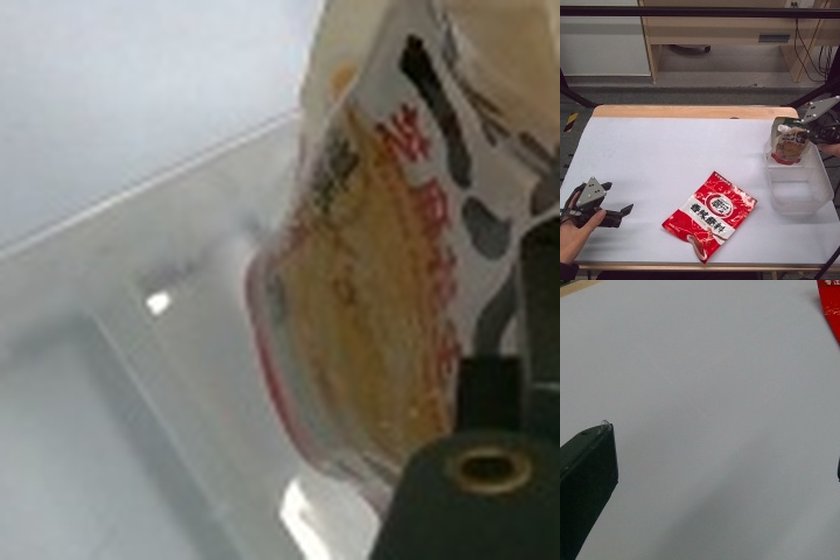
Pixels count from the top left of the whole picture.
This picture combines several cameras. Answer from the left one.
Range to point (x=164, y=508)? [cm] Roughly 27.5cm.
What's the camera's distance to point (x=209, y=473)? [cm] Roughly 27.9cm.
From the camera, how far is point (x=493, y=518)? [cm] Roughly 6.5cm.
